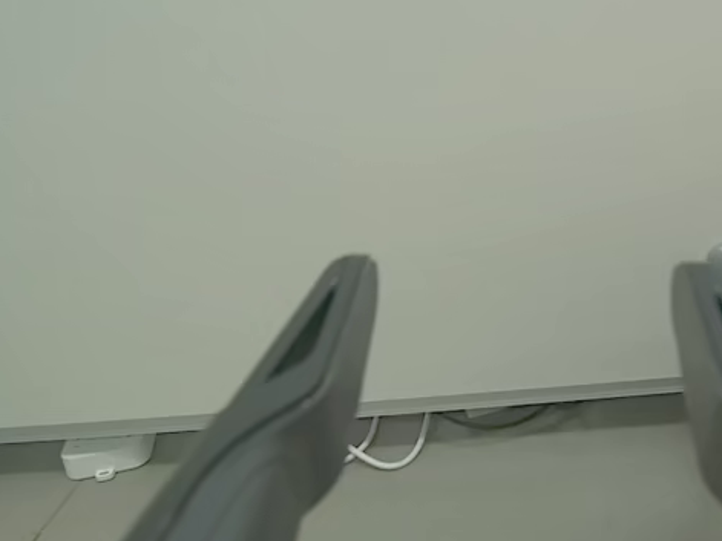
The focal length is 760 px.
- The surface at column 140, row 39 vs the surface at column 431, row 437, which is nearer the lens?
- The surface at column 140, row 39
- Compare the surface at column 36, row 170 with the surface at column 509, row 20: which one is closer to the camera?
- The surface at column 509, row 20
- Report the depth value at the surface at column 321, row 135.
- 71.5cm
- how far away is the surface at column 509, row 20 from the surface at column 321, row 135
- 20.3cm
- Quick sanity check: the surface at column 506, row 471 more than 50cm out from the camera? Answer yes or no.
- Yes
